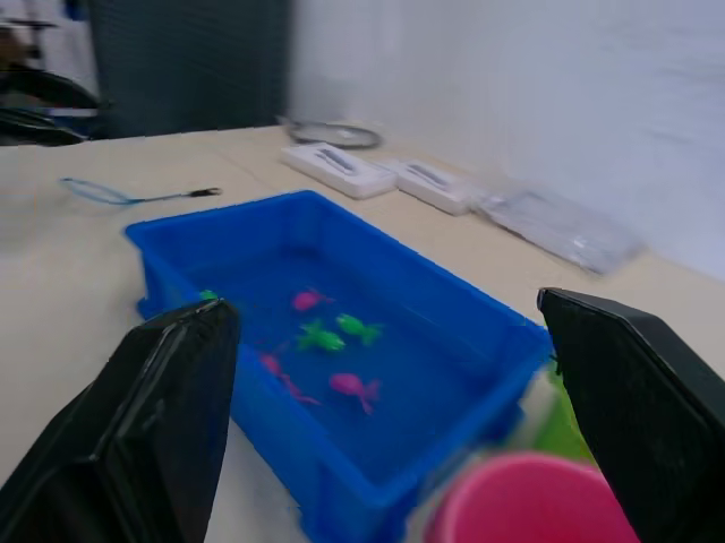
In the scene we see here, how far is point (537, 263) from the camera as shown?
0.573 metres

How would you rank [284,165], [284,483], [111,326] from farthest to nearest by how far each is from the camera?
[284,165], [111,326], [284,483]

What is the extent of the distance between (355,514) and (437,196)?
0.558 metres

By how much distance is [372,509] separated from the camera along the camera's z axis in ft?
0.645

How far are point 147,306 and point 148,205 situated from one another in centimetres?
23.4

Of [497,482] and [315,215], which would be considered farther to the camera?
[315,215]

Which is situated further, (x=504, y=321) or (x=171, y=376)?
(x=504, y=321)

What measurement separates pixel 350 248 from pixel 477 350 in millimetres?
162

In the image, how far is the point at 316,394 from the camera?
30.9 cm

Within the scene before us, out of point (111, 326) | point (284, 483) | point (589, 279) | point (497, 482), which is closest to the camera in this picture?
point (497, 482)

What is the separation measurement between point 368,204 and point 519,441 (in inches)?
17.07

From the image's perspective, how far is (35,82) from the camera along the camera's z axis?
0.373 metres

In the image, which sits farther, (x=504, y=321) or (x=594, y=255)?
(x=594, y=255)

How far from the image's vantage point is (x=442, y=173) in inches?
30.63

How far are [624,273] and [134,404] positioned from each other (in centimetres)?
64.4

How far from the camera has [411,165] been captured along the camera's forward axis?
0.794 metres

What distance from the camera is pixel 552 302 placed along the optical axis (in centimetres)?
9.5

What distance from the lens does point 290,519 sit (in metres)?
0.248

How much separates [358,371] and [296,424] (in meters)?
0.114

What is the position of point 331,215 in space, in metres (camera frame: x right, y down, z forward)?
(-0.032, -0.055, 0.453)

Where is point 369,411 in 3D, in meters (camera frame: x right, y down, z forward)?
(0.005, 0.097, 0.303)

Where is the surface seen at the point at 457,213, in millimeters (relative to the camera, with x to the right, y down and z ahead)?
(144, -86, 678)

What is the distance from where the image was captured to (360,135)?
0.963 meters
